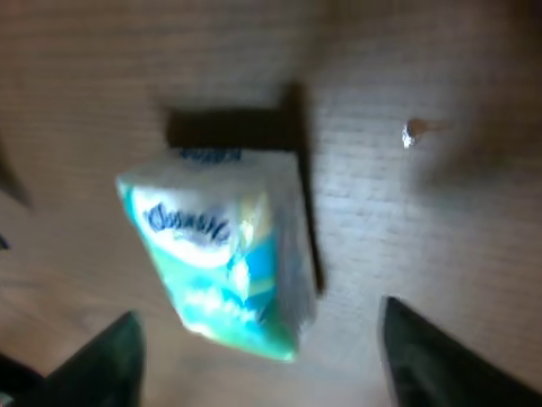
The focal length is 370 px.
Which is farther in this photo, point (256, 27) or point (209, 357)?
point (209, 357)

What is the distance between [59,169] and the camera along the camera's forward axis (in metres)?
0.160

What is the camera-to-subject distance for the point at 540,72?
0.080 meters

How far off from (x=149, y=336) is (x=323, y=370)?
4.50 inches

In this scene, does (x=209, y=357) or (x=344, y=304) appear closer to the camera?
(x=344, y=304)

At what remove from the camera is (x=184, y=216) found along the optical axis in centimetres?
9.4

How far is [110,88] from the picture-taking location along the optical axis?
123 mm

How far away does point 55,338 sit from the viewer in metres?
0.300

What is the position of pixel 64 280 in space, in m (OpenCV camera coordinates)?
(-0.132, 0.050, 0.227)

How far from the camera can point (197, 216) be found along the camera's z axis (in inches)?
3.64

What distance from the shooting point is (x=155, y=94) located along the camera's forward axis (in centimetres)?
11.8

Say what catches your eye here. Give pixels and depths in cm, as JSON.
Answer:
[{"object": "pack", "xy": [221, 254], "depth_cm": 9.4}]

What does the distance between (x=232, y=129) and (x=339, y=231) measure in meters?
0.049

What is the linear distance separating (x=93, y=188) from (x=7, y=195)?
7.1cm

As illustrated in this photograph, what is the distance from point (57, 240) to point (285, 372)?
0.477 ft

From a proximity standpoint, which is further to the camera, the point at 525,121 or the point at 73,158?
the point at 73,158

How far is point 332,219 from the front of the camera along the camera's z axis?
12.3cm

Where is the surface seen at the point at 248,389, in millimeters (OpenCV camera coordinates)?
(-14, 113, 222)
